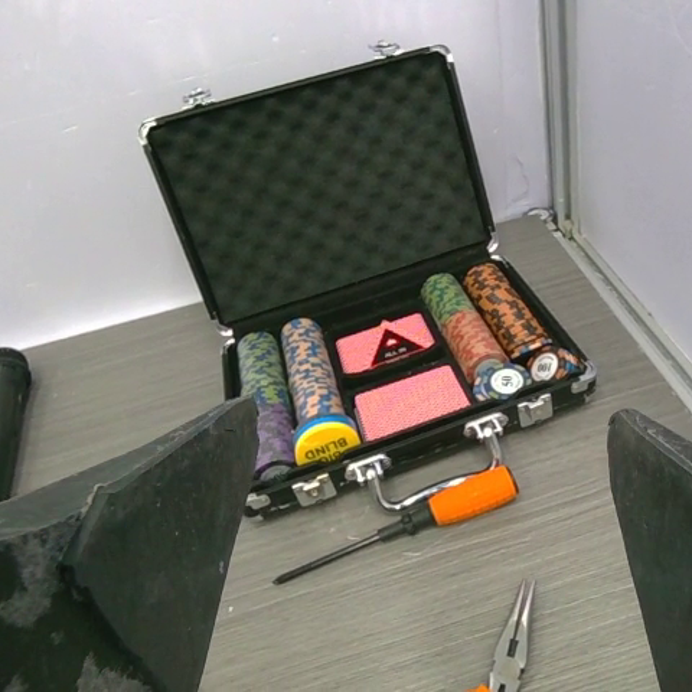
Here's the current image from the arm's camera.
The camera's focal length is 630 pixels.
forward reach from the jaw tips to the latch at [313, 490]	5.1 inches
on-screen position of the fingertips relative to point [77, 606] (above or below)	Above
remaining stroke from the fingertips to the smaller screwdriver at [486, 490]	4.9 inches
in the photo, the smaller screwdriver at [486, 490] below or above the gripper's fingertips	Below
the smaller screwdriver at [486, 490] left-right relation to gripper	Right
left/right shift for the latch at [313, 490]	3.6 inches to the left
